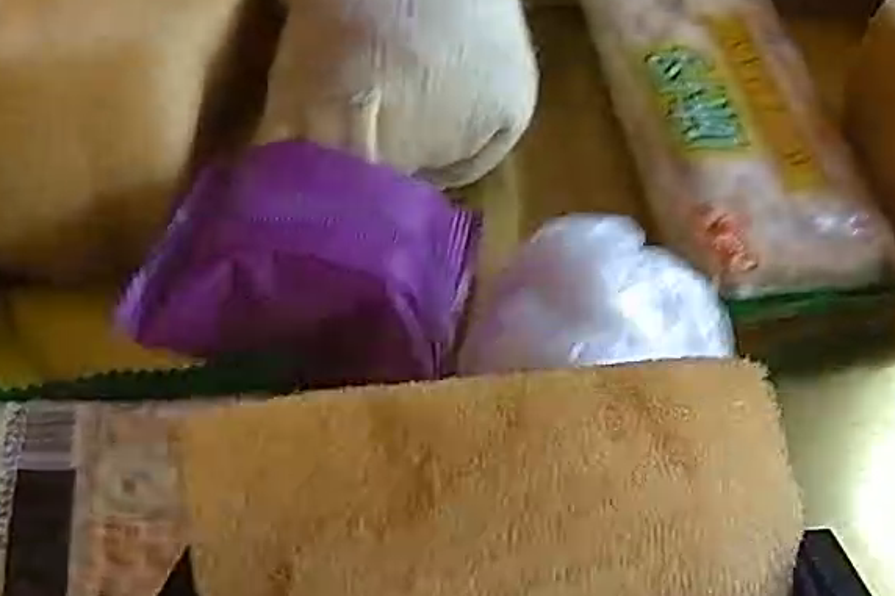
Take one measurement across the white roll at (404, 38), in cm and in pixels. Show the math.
Physical span ≈ 5.3 cm
Opposite edges: (282, 27), (533, 51)
Apparent span = √((533 - 282)² + (51 - 27)²) = 252 px
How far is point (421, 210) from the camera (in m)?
0.17
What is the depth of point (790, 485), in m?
0.11
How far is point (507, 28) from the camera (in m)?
0.20
